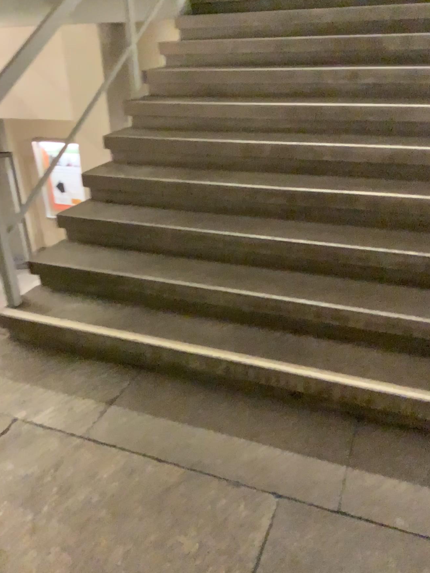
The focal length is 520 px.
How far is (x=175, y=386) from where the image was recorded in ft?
7.34

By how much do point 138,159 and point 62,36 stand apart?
1.94m

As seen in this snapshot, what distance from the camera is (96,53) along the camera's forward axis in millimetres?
4372

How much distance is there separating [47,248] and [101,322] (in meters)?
0.61

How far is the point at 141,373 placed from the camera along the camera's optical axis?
2.32 meters

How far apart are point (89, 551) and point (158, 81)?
2.98 m

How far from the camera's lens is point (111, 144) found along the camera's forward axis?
10.5 ft

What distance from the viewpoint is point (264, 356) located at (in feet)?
7.04

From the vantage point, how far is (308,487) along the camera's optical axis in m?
1.74

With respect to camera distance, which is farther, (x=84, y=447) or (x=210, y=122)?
(x=210, y=122)

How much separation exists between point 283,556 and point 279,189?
175cm

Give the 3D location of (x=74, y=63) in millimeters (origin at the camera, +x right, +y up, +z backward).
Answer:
(-1207, 1917, -4409)

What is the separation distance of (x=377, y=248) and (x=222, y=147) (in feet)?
3.75

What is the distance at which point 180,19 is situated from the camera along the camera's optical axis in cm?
380

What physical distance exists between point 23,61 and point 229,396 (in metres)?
1.81

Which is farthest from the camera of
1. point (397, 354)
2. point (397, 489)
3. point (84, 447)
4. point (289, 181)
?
point (289, 181)

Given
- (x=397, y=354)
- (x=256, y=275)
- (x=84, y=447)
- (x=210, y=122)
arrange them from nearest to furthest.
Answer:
(x=84, y=447)
(x=397, y=354)
(x=256, y=275)
(x=210, y=122)

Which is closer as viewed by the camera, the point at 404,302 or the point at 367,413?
the point at 367,413

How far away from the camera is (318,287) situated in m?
2.33

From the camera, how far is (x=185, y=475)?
1797 mm

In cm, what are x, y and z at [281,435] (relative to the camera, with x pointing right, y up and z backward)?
(25, -56, -195)

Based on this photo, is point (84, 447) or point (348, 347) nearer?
point (84, 447)

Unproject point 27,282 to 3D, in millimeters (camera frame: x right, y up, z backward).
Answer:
(-1003, 19, -2761)
